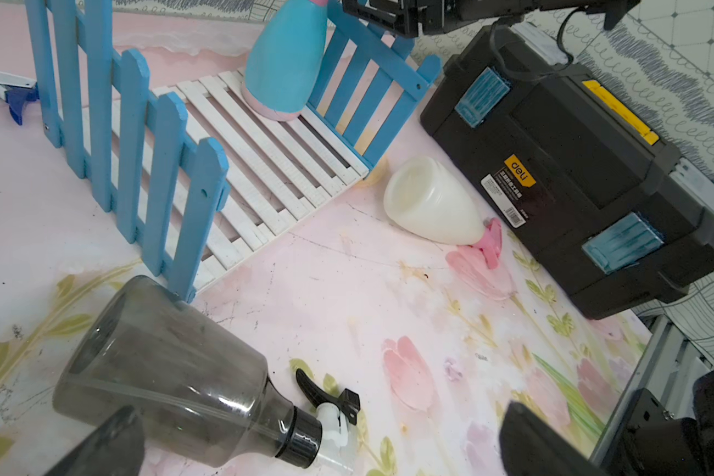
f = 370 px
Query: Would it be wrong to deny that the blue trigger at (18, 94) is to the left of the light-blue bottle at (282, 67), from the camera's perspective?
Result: yes
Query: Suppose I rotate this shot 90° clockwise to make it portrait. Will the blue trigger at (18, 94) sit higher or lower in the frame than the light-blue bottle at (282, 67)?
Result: higher
